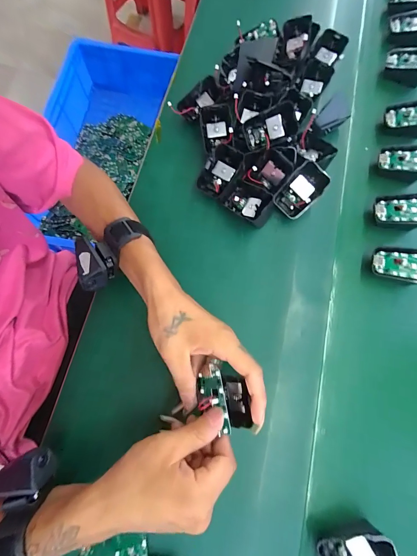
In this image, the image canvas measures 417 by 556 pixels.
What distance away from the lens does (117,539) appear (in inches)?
10.71

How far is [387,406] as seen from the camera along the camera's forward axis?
61.7cm

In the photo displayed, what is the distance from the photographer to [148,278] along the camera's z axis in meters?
0.27

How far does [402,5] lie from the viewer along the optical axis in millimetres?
483

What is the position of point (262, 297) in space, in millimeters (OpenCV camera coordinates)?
(72, 26, 356)

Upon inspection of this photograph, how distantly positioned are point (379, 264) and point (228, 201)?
0.21 m

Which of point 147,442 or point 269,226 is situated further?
point 269,226

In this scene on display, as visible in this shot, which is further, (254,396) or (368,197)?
(368,197)

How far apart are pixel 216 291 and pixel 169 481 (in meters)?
0.21

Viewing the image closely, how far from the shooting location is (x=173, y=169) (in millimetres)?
398

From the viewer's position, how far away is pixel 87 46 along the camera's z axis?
31.93 inches

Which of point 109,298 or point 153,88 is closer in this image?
point 109,298

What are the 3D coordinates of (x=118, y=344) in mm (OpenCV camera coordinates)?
(-119, 87, 352)

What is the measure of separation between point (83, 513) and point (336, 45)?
668mm

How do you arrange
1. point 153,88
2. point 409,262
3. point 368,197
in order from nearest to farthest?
point 409,262 < point 368,197 < point 153,88

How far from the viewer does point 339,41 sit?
1.377 feet

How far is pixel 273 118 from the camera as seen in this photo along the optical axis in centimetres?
36.4

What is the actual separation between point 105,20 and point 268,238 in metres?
2.01

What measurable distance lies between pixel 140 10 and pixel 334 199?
1.79 m

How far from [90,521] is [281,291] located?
0.962ft

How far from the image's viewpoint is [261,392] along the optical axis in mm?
228

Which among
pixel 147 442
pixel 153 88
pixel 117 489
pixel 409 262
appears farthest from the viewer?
pixel 153 88

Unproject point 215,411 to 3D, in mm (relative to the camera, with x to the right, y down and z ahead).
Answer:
(7, 126, 252)
